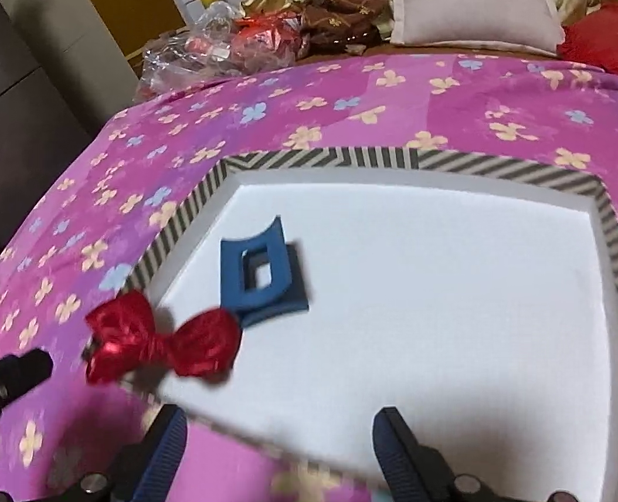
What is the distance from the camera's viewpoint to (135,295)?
23.2 centimetres

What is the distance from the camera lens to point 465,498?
0.06 m

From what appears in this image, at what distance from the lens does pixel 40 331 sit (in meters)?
0.31

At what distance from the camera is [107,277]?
0.33m

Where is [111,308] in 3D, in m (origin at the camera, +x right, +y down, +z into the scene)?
(-0.137, 0.036, 0.220)

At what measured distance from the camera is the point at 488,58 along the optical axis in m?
0.47

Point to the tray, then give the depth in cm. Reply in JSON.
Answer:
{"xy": [328, 160], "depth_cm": 29.6}

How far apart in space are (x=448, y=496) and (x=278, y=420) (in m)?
0.13

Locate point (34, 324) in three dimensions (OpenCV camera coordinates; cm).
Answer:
(-31.8, 7.0, 32.2)

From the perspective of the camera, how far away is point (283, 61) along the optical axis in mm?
716

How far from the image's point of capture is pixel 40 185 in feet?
3.46

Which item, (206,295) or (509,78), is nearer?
(206,295)

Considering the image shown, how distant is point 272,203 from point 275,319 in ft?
0.41

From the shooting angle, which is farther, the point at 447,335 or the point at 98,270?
the point at 98,270

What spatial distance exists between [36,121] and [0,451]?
4.207 ft

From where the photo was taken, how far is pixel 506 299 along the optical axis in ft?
0.63

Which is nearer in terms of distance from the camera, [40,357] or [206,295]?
[40,357]

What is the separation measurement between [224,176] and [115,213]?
0.645ft
